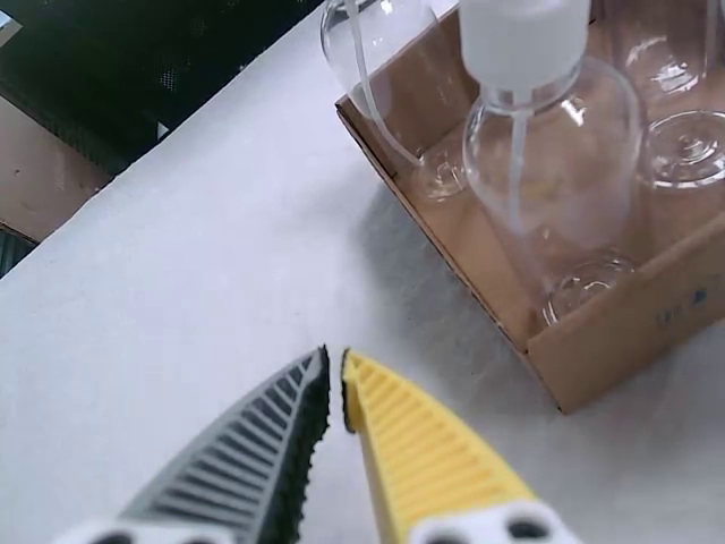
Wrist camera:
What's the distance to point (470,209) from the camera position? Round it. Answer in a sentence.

Point (470,209) sits about 8 in away.

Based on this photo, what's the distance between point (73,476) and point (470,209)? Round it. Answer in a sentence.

The distance is about 8 in.

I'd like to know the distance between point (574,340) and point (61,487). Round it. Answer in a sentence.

I get 9 in.

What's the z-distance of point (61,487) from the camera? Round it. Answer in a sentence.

It's about 9 in away.

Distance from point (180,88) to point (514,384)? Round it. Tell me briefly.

Looks like 19 in.

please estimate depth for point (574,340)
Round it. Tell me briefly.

Roughly 5 in from the viewpoint.

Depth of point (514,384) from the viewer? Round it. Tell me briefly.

7 in.

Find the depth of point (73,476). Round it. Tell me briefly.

About 9 in.

